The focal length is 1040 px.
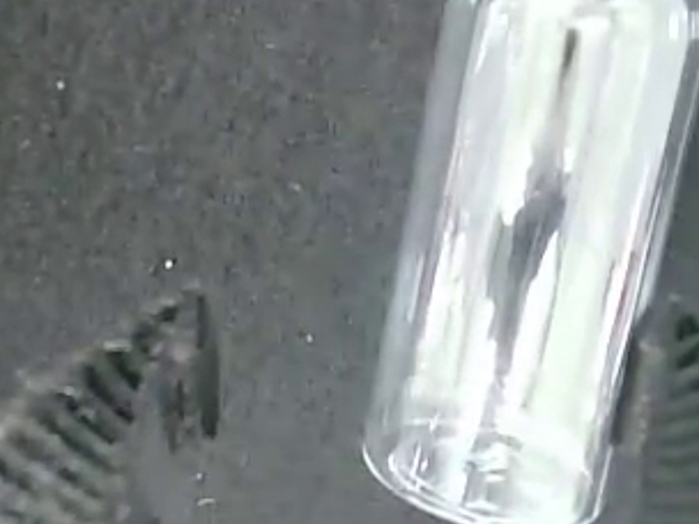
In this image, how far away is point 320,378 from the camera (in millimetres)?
203

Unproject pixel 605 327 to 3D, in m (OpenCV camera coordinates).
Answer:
(0.038, 0.010, 0.159)

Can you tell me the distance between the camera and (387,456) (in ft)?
0.572

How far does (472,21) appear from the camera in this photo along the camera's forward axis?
0.159 meters

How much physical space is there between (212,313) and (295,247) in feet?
0.067

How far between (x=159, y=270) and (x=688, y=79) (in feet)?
0.326

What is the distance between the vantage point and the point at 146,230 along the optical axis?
19.5 cm

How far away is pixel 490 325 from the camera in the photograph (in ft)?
0.529

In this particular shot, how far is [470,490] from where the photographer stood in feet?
0.546

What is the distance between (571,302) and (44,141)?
0.326 feet

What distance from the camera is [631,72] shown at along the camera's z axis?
15.1 centimetres

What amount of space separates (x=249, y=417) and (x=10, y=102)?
0.247 feet

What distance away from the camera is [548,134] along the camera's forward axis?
0.502 ft

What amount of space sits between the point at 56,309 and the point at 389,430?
0.070 metres

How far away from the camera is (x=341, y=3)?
0.186 metres

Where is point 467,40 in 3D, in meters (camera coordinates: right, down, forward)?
(0.018, -0.034, 0.160)

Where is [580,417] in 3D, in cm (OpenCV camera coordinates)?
(3.5, 2.3, 16.3)
